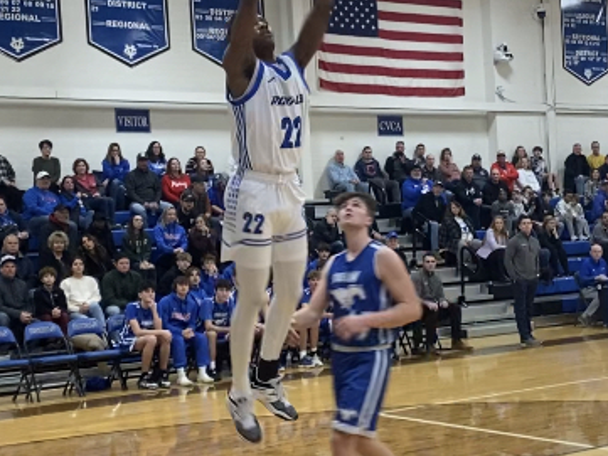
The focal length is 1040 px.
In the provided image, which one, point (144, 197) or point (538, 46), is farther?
point (538, 46)

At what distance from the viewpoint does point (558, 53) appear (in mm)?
20983

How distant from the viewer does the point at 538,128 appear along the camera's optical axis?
20.5 metres

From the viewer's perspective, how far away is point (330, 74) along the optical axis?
18.3 meters

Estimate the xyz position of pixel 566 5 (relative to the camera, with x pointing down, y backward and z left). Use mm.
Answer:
(-4553, -21185, -5382)

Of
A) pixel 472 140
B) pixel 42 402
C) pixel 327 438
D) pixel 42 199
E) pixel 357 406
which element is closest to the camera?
pixel 357 406

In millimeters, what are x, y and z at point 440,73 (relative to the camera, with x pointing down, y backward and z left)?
(-2935, -19627, -2586)

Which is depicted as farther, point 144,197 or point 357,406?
point 144,197

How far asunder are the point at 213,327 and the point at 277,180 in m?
7.34

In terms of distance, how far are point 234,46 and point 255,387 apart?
1664 mm

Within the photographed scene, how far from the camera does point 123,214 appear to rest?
48.5 feet

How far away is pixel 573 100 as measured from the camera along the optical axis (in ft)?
69.2

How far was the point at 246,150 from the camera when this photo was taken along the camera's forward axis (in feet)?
15.2

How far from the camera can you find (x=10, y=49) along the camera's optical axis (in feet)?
51.6

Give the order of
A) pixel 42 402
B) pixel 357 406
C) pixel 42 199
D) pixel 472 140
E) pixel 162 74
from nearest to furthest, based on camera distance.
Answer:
pixel 357 406 < pixel 42 402 < pixel 42 199 < pixel 162 74 < pixel 472 140

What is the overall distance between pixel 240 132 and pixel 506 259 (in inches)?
402

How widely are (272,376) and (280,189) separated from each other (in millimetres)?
974

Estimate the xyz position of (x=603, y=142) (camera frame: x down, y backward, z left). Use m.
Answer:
(-1.79, -21.50, -6.24)

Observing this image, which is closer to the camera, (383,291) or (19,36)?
(383,291)

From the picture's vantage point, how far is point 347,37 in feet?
60.5

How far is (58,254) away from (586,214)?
33.9 ft

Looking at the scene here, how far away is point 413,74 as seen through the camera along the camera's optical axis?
1928cm

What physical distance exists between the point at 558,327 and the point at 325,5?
478 inches
